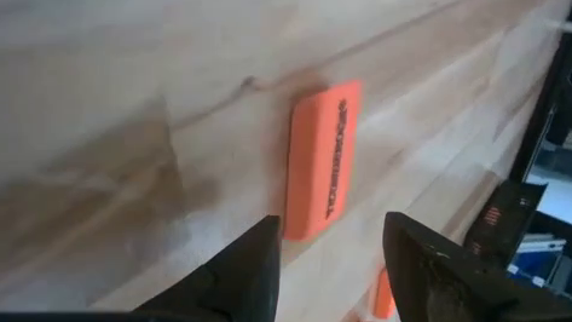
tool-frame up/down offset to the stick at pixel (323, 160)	up by 0.6 inches
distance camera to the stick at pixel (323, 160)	4.6 inches
